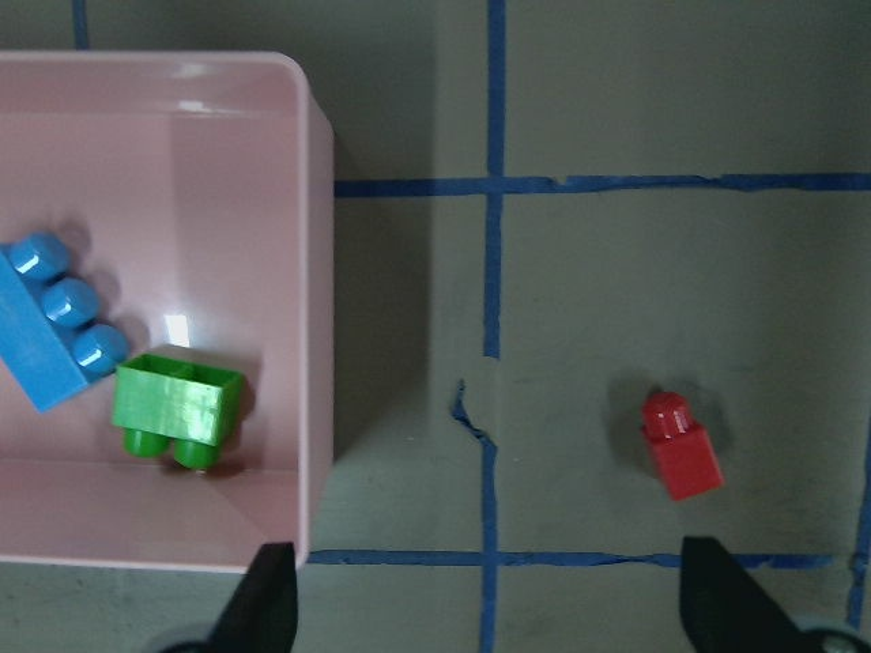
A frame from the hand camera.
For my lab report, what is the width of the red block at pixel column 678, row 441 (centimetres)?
3.3 centimetres or so.
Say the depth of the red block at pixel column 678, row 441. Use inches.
Somewhere near 14.3 inches.
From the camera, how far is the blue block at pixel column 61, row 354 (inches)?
14.3 inches or so.
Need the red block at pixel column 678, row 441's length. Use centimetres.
close to 6.1 centimetres
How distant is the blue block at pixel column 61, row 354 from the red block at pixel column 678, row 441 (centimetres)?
It comes to 35.8 centimetres.
